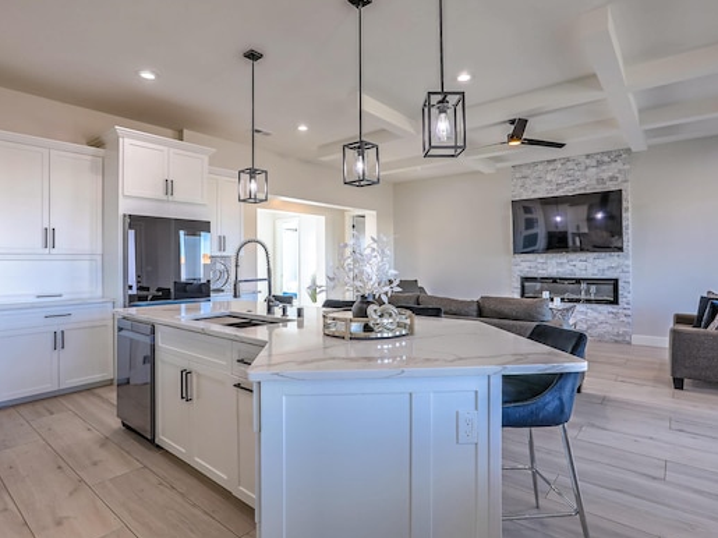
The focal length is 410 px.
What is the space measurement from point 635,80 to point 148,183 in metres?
4.71

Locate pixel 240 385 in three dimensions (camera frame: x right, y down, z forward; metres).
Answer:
(-0.57, 0.56, 1.95)

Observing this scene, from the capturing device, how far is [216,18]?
2.81 metres

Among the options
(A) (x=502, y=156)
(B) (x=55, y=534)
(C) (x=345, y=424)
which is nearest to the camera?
(C) (x=345, y=424)

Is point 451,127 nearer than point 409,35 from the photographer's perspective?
Yes

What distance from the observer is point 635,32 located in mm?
3062

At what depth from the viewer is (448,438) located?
1.41 m

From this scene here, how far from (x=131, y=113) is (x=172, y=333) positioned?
10.8 ft

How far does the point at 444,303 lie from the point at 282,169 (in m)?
3.60

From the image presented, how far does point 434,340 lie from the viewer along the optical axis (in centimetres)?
177

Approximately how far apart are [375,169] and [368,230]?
5887mm

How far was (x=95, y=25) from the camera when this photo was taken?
9.37 feet

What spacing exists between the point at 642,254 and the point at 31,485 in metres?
7.30

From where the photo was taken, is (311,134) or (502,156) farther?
(502,156)

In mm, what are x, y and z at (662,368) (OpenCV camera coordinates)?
(3472, 1134, 4689)

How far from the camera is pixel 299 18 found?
282 cm

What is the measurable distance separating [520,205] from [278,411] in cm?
667

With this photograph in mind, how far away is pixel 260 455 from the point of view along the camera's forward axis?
136 centimetres

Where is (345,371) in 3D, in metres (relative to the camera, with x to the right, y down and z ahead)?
(-0.05, 0.33, 1.33)

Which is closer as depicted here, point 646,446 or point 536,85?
point 646,446

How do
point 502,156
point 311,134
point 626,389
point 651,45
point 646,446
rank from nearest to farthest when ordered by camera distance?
point 646,446 → point 651,45 → point 626,389 → point 311,134 → point 502,156

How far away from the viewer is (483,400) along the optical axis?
1.42m

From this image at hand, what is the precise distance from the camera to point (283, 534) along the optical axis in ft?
4.50
